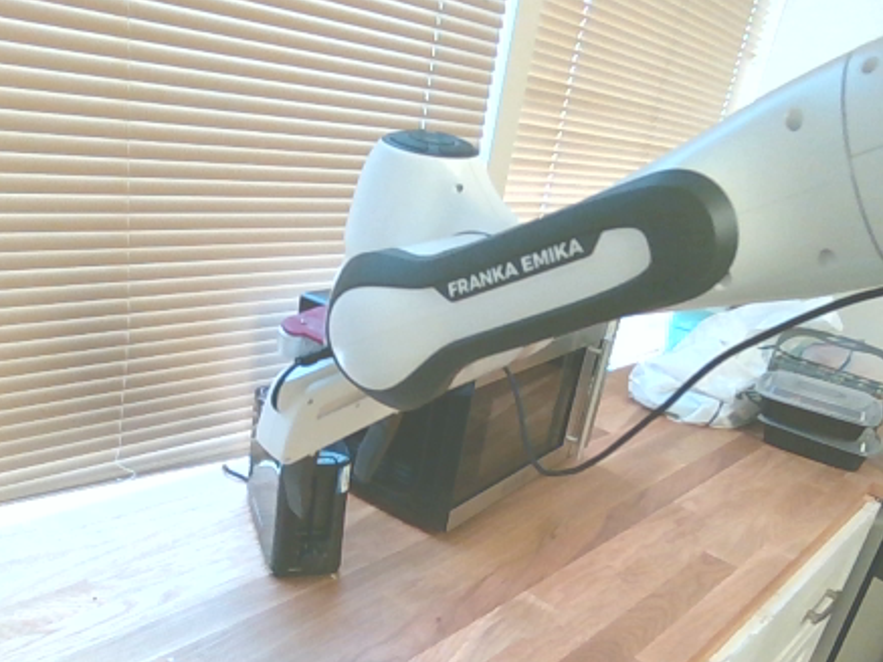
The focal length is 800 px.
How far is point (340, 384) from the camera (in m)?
0.63
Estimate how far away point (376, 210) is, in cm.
55.6
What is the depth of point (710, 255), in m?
0.37
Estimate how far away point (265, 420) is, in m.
0.63
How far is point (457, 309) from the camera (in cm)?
44.6
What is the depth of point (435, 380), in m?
0.47
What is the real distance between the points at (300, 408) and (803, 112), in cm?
38.0
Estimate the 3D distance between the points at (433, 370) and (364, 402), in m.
0.21
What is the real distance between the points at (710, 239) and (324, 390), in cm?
32.6
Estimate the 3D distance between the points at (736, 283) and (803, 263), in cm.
3.0
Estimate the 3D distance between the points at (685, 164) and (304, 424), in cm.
34.5
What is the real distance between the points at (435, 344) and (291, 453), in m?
0.21
